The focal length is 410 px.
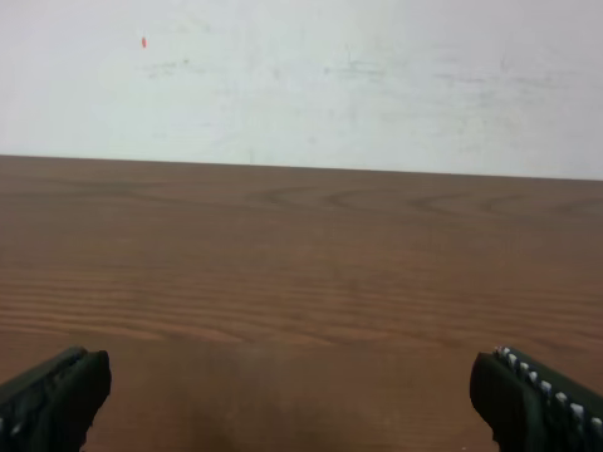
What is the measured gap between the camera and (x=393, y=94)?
57.8cm

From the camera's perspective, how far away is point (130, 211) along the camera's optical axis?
483 mm

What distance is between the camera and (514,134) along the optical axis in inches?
23.86

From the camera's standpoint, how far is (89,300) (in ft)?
1.145

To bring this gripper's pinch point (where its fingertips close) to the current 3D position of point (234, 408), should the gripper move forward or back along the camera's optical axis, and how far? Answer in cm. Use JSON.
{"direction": "forward", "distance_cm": 17.5}

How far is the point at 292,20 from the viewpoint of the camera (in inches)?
20.85

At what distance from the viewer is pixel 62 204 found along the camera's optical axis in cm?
49.1

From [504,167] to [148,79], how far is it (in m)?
0.544

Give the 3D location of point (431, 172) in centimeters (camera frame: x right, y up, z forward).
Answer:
(20.0, 8.2, 63.3)

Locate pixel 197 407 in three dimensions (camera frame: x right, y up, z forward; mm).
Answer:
(-69, -121, 269)

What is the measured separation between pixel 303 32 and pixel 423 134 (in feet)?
0.744

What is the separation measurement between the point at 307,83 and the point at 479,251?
31.8 cm

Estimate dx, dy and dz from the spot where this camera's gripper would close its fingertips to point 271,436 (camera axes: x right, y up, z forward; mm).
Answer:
(-16, -99, 160)

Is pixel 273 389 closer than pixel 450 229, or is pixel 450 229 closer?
pixel 273 389

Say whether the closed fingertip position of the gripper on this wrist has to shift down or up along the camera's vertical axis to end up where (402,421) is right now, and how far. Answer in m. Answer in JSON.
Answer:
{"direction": "down", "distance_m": 0.096}

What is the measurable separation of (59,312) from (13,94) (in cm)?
42.2

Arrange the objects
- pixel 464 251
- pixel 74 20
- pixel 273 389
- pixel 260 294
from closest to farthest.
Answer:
pixel 273 389, pixel 260 294, pixel 464 251, pixel 74 20

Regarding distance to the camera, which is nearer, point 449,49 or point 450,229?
point 450,229

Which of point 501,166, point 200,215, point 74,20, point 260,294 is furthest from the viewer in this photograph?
point 501,166

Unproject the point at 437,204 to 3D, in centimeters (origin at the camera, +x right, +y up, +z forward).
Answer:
(17.9, 2.9, 54.1)

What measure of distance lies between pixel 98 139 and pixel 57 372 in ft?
2.017

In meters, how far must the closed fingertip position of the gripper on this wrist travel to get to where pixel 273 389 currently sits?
0.206

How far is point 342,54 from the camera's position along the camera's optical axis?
0.551 metres

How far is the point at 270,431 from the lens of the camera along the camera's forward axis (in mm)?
258

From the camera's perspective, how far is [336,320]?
1.137 feet

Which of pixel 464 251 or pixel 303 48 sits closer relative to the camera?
pixel 464 251

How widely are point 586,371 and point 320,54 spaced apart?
18.07 inches
